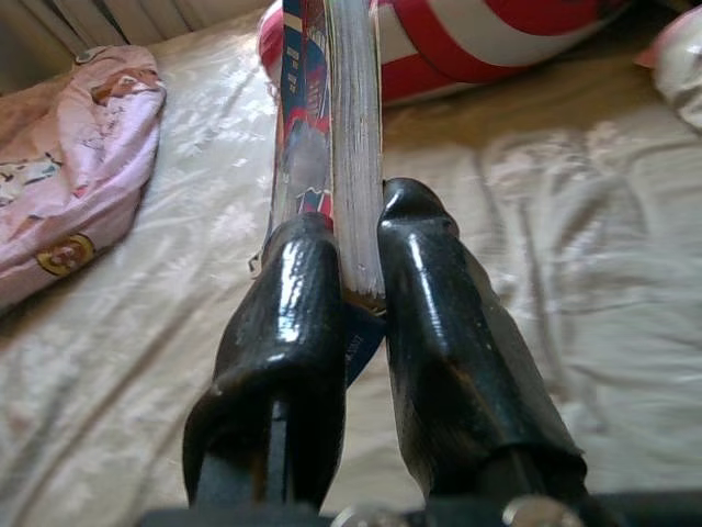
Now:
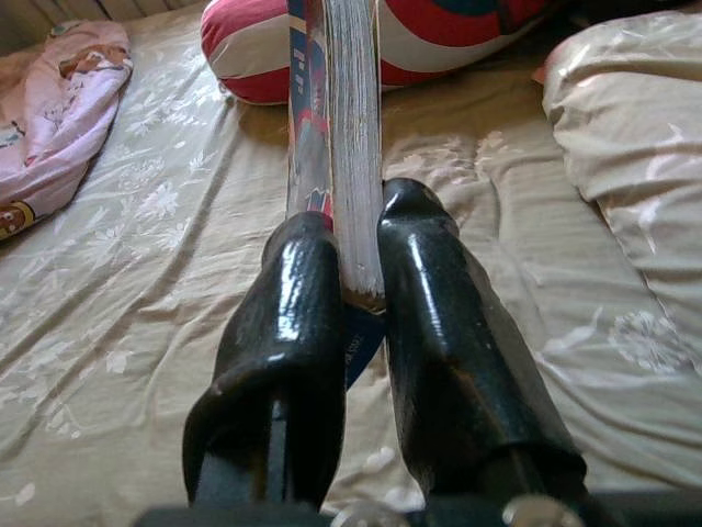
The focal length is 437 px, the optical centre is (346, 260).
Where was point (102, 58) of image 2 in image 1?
[135, 81]
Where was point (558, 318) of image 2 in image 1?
out of view
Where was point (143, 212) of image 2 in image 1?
[217, 237]
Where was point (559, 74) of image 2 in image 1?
[687, 51]
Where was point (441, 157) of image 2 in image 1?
[551, 153]
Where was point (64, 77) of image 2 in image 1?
[97, 103]
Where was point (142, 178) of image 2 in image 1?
[206, 200]
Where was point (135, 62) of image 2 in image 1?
[167, 83]
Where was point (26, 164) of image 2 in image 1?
[76, 194]
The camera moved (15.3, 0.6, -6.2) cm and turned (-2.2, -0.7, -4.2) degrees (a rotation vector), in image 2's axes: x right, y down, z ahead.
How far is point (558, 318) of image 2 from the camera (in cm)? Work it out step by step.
Match in image 1: out of view, so can't triangulate
Depth ≈ 42.7 cm
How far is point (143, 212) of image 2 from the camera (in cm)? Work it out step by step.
Match in image 1: (217, 237)
Lens distortion: small
Without the rotation = (217, 237) rotated by (2.2, 0.7, 4.2) degrees = (225, 211)
Parallax in x = 225 − 143 = 82 px
Pixels from centre = 225 − 346 = -121 px
Depth = (focal length × move right − pixels from centre × move ahead) / parallax = (437 × 15.3 − (-121) × (-6.2)) / 82 = (6686.1 − 750.2) / 82 = 5935.9 / 82 = 72.4 cm
